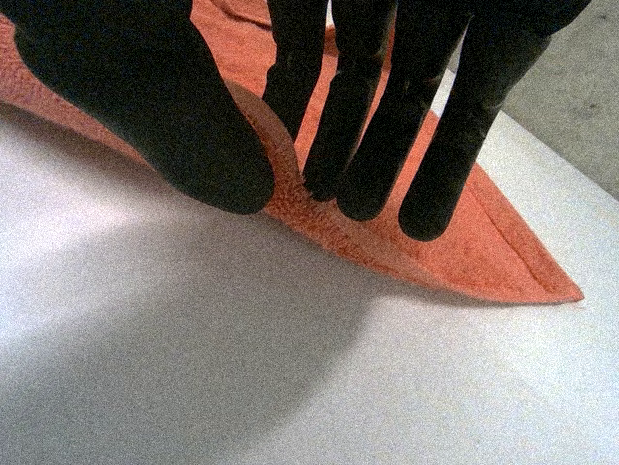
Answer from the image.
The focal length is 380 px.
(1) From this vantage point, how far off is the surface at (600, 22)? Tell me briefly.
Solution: Approximately 53.1 cm.
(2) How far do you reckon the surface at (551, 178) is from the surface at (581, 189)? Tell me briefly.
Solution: roughly 5.6 cm
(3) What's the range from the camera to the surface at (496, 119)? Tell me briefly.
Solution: 58.4 cm, roughly.
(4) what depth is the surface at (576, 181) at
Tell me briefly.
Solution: Roughly 55.3 cm from the viewpoint.
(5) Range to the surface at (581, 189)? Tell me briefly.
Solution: Around 54.3 cm.
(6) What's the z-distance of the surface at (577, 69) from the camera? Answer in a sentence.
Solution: It's 55.8 cm away.
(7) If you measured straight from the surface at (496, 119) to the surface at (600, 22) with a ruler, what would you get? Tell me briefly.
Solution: About 17.7 cm, straight-line.
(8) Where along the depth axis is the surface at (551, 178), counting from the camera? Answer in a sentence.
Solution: The surface at (551, 178) sits about 52.9 cm away.
